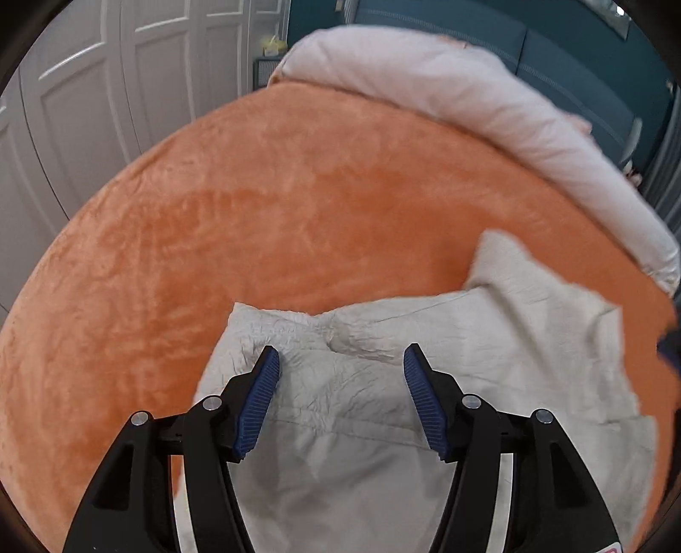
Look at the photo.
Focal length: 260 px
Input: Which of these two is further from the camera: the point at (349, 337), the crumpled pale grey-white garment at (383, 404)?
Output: The point at (349, 337).
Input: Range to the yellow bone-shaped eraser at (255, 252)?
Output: Not found.
